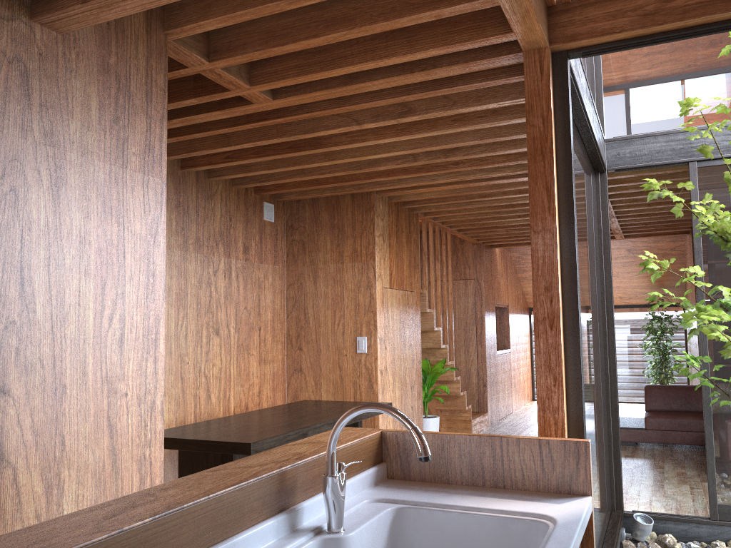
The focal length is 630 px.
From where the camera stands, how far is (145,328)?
211 cm

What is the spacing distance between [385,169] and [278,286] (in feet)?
4.55

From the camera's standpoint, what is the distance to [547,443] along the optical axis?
5.24 ft

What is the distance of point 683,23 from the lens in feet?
7.43

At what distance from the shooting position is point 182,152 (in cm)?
381

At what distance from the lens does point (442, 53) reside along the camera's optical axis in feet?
8.12

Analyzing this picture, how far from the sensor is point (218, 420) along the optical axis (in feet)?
12.0

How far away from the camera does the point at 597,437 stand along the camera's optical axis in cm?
354

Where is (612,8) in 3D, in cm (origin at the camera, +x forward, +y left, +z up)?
(235, -88, 100)

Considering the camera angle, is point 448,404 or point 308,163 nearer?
point 308,163

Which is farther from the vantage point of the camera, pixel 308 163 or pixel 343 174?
pixel 343 174

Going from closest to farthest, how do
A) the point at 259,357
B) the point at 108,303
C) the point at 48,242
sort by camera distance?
the point at 48,242
the point at 108,303
the point at 259,357

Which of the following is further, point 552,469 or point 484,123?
point 484,123

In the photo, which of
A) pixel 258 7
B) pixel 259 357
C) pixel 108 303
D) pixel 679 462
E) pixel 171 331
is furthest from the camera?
pixel 679 462

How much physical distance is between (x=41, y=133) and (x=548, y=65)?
178 centimetres

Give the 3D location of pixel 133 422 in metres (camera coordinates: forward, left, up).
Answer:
(2.04, 0.78, -0.47)

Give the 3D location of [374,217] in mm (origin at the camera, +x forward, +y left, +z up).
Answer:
(4986, 12, 470)

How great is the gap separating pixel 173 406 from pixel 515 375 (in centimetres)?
641

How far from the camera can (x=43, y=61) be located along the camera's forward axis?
71.1 inches

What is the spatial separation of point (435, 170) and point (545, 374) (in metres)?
2.27

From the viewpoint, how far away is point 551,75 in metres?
2.45

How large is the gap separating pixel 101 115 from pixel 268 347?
3196 millimetres

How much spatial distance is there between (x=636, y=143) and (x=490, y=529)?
11.5 ft
